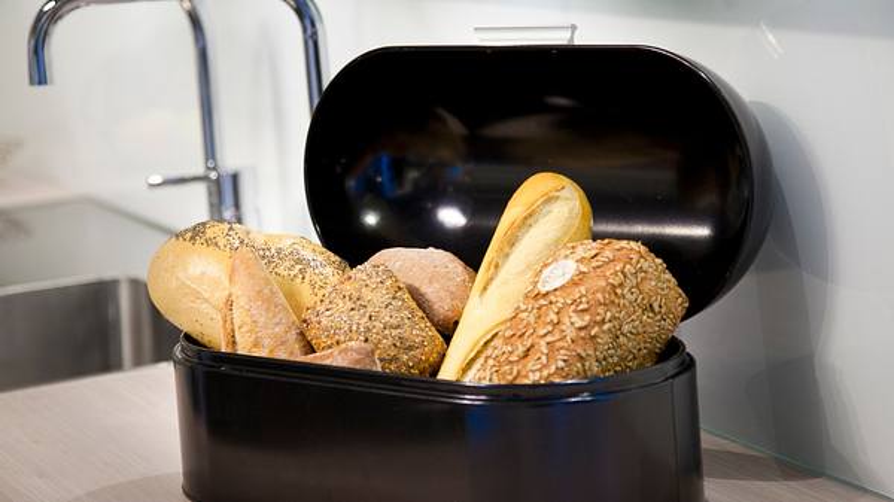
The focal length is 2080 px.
The seeded bread roll at (584, 318) measures 0.09 meters across.
End to end, the open lid at (537, 122) spans about 0.39 meters.
The object referred to as the faucet handle at (215, 186) is roughly 0.11 meters long.
The scene depth at the faucet handle at (215, 186) is 2.43 meters.
A straight line from the open lid at (537, 122) to the seeded bread roll at (584, 318) would be 0.34 meters long.
The z-distance from the camera to the open lid at (537, 122) is 1.78 meters.
